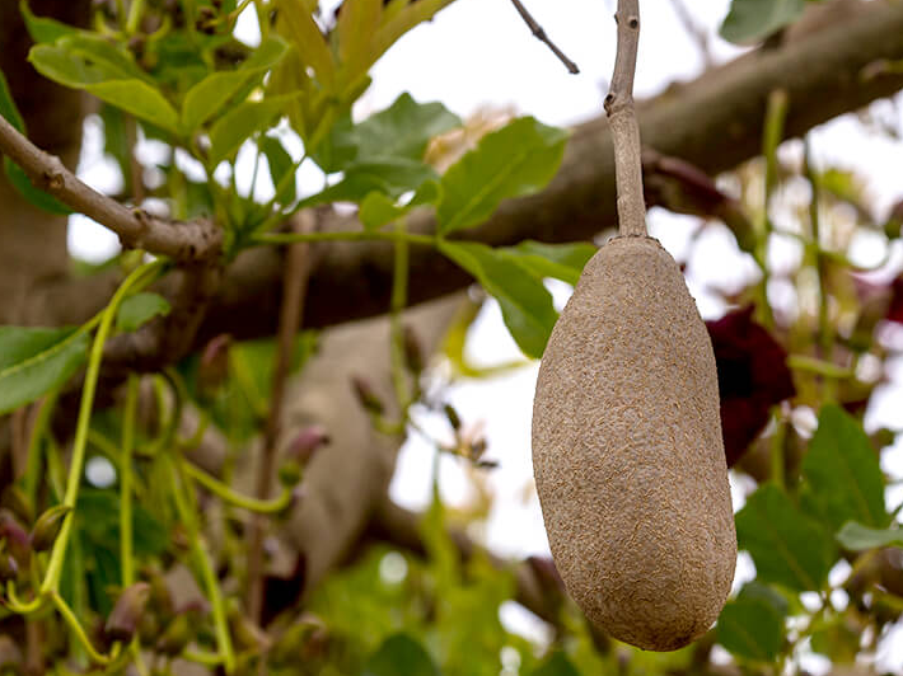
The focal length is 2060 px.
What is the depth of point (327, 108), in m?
1.617
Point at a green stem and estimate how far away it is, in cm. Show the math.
Location: (85, 411)
Endpoints: (42, 591), (149, 261)
Size in pixels = √((149 − 42)² + (591 − 261)²) = 347 px
Actual size ≈ 27.2 cm
Depth = focal length × actual size / size in pixels = 2060 × 27.2 / 347 = 161.5 cm
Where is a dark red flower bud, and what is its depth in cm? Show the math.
Location: (747, 378)
Endpoints: (739, 458), (747, 305)
Size in pixels = √((747 − 739)² + (458 − 305)²) = 153 px
Actual size ≈ 12.9 cm
Depth = focal length × actual size / size in pixels = 2060 × 12.9 / 153 = 173.7 cm
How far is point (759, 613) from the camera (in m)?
1.712
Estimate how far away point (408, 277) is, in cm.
198.9
